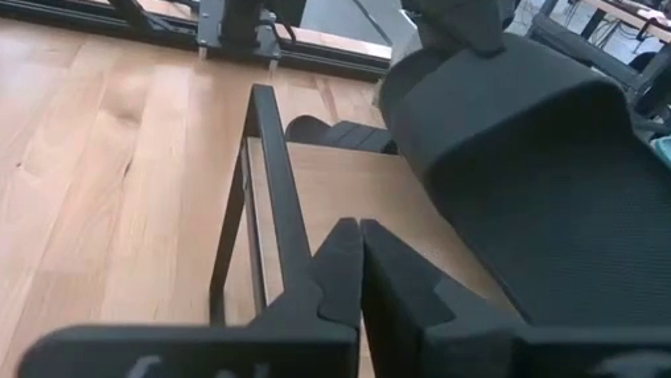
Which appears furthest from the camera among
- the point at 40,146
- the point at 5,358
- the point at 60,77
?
the point at 60,77

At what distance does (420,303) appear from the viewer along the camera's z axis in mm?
66

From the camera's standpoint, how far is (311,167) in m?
0.24

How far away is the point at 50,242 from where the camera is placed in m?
0.32

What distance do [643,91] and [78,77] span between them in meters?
3.91

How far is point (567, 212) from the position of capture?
0.21m

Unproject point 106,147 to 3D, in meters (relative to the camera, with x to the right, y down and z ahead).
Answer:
(-0.227, -0.041, 0.415)

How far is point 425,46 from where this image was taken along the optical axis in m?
0.28

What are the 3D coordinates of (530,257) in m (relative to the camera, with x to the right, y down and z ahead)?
(0.091, 0.032, 0.207)

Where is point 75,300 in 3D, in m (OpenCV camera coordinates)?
(-0.179, 0.077, 0.290)

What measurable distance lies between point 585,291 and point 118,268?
30.1 centimetres

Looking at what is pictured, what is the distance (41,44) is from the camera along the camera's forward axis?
52.2 cm

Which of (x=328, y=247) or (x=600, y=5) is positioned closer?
(x=328, y=247)

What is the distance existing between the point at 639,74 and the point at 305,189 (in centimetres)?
390.5

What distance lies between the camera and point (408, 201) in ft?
0.79

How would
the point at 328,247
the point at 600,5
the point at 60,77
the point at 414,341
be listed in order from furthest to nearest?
the point at 600,5, the point at 60,77, the point at 328,247, the point at 414,341

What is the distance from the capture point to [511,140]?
0.705 feet

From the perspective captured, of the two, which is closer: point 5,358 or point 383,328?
point 383,328

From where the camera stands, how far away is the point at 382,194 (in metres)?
0.24

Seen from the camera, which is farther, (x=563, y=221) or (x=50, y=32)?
(x=50, y=32)

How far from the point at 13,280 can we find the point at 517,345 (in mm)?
346

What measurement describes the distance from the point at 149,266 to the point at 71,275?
53 mm

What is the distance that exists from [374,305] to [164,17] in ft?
2.25
